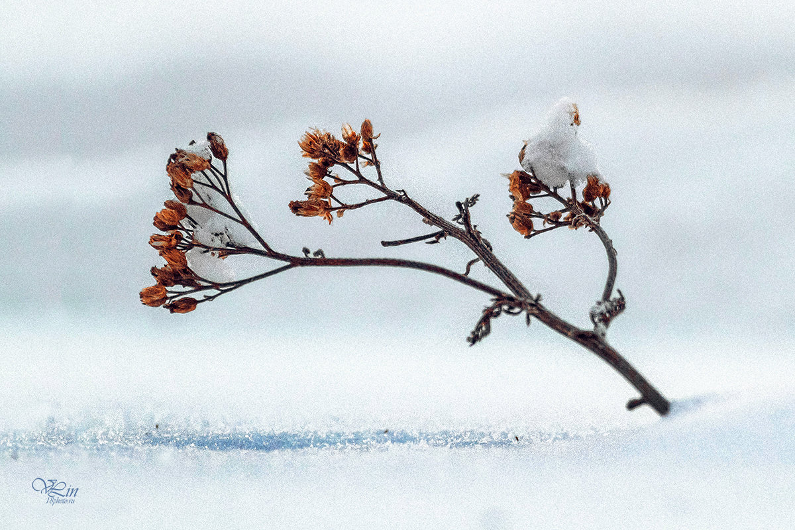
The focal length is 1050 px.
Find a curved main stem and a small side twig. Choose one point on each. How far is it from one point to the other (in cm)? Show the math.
Curved main stem: at (540, 309), depth ≈ 17.8 cm
Small side twig: at (415, 239), depth ≈ 19.2 cm
Offset in the image plane ≈ 2.4 cm
Depth offset = 19.2 − 17.8 = 1.4 cm
Straight-line distance = √(offset in the image plane² + depth offset²) = √(2.4² + 1.4²) = 2.8 cm
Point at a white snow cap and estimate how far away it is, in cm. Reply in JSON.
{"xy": [560, 148], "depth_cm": 18.6}
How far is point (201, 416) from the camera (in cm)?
21.5
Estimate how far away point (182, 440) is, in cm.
20.5
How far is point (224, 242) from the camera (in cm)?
18.7
